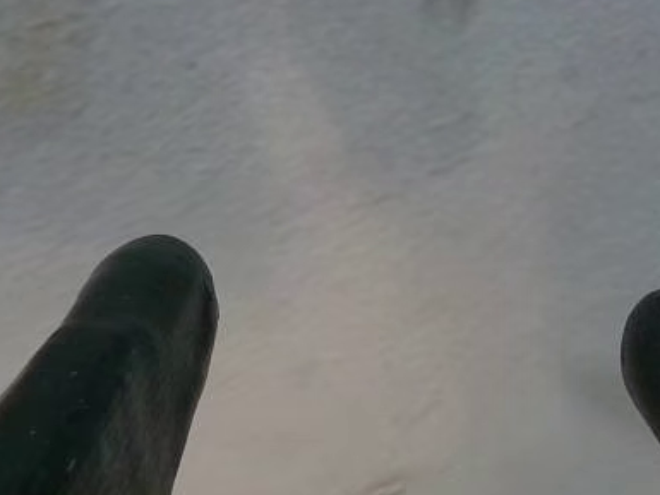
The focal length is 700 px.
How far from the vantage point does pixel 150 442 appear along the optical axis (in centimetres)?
7.6

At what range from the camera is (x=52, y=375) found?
2.68 inches

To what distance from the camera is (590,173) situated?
7.11 inches

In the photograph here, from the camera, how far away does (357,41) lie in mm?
141

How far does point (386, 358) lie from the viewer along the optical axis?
20.1 cm

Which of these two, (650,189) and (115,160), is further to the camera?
(650,189)

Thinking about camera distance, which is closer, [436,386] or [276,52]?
[276,52]

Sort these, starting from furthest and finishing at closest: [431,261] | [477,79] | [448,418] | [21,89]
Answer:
1. [448,418]
2. [431,261]
3. [477,79]
4. [21,89]

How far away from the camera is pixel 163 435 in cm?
8.2

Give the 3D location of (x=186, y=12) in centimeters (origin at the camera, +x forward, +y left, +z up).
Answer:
(12.8, 2.6, 4.2)

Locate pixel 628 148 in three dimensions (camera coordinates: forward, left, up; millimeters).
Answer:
(179, -78, 26)

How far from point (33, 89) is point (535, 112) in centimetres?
10.7

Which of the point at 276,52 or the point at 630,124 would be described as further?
the point at 630,124

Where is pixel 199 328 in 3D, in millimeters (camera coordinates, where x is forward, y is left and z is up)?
(100, 18, -11)

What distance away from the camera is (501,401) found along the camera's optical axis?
0.742ft

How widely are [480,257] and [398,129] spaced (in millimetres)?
50

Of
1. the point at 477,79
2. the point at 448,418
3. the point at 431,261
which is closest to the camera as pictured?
the point at 477,79

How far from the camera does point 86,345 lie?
0.238 ft

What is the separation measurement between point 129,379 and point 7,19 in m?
0.079

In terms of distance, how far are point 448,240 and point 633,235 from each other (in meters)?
0.060

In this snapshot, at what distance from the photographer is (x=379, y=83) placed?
0.485 feet

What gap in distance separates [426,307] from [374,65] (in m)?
0.075

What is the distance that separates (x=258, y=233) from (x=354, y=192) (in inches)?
0.95
